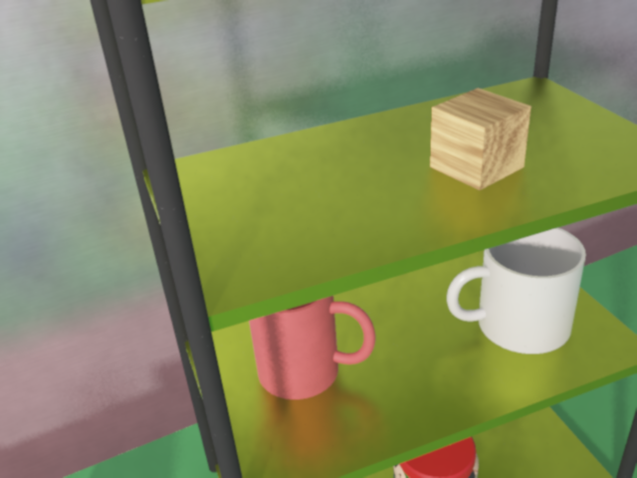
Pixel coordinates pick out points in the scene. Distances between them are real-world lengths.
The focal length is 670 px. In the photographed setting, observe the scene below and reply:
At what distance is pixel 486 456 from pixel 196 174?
463 mm

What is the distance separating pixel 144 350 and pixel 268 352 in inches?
17.23

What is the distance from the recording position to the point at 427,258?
17.12 inches

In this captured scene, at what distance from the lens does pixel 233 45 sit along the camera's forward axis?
787 millimetres

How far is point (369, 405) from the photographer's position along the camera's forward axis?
578 mm

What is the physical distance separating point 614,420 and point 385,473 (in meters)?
0.284

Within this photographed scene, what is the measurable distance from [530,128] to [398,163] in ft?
0.409

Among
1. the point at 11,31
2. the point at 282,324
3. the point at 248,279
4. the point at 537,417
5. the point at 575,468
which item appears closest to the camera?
the point at 248,279

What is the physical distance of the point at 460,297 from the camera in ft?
2.256

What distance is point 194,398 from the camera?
0.705 m

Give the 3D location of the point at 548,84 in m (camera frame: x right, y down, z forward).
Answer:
(0.219, -0.147, 0.640)

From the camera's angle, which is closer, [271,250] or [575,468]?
[271,250]

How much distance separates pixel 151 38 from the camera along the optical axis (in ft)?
2.436

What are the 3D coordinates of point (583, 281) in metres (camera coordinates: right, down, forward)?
(0.398, 0.063, 1.011)

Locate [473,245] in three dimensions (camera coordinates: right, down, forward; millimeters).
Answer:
(102, 4, 444)

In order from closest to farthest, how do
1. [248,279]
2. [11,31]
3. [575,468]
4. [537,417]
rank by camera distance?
[248,279]
[11,31]
[575,468]
[537,417]

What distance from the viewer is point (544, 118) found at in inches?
22.87

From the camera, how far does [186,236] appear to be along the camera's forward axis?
354 mm

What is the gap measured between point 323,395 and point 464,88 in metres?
0.559

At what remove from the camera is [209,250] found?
0.451m

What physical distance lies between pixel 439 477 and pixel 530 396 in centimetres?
11.3

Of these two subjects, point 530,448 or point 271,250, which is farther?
point 530,448
